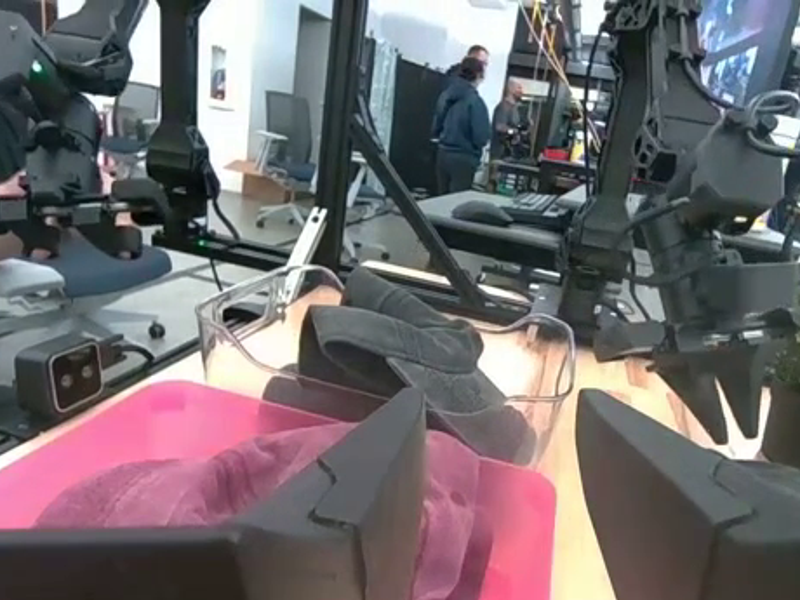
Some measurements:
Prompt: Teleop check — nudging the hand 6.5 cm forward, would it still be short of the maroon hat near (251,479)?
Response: Yes.

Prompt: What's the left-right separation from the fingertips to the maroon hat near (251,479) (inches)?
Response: It comes to 4.3 in left.

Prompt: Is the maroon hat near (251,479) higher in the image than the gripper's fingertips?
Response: No.

